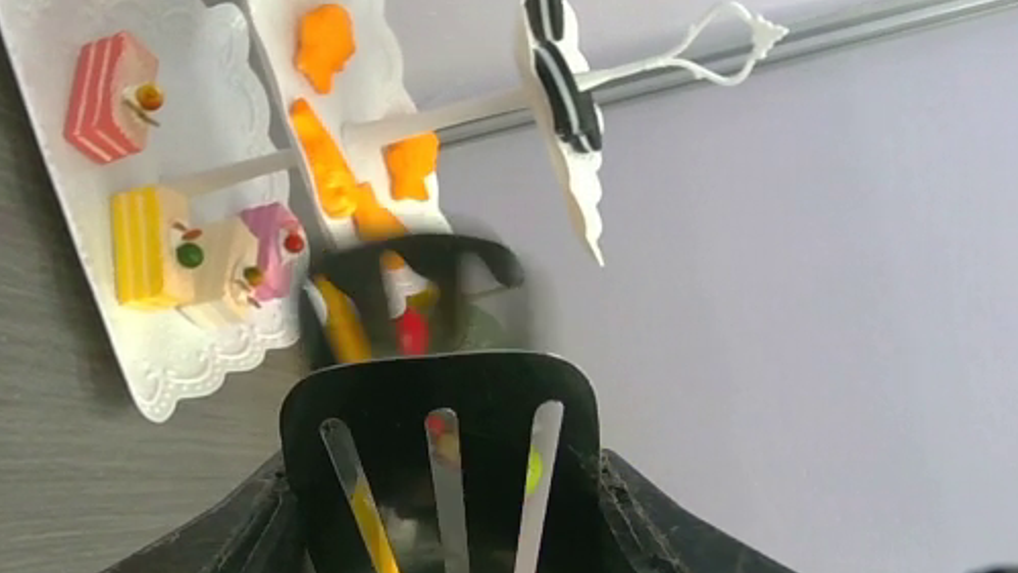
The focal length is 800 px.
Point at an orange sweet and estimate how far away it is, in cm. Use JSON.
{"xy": [327, 41], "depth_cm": 43.1}
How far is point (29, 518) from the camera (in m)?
0.371
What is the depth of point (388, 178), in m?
0.518
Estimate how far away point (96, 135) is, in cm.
42.7
